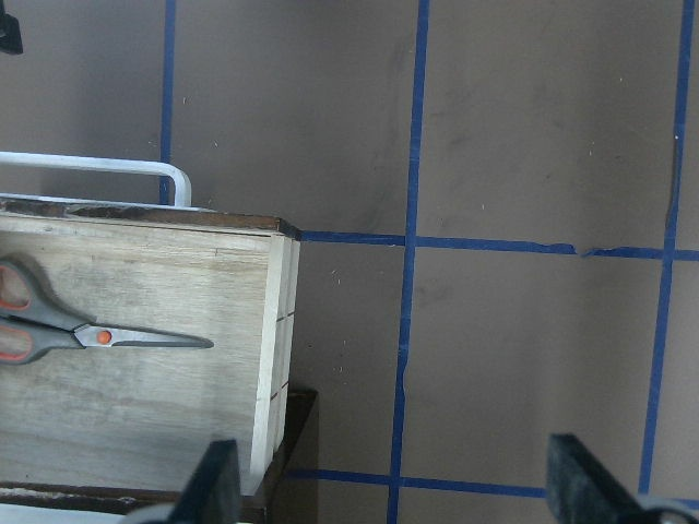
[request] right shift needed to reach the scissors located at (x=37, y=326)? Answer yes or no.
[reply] no
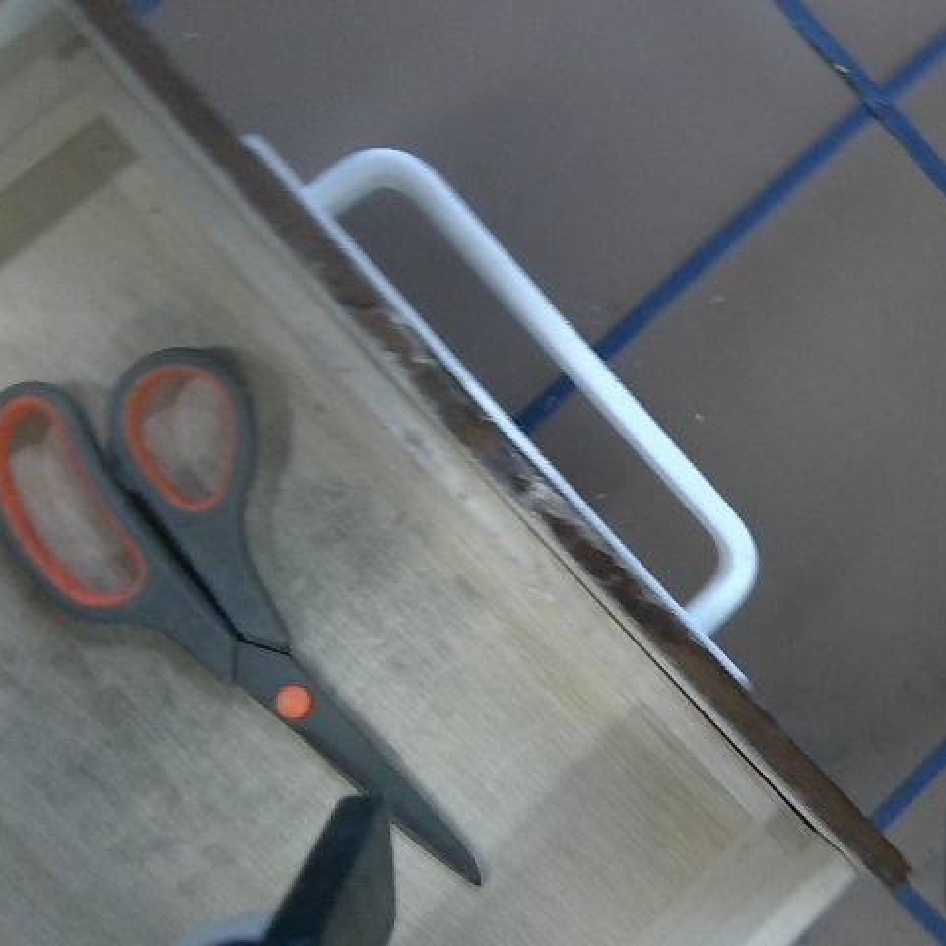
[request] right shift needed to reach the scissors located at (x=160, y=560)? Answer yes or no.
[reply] no
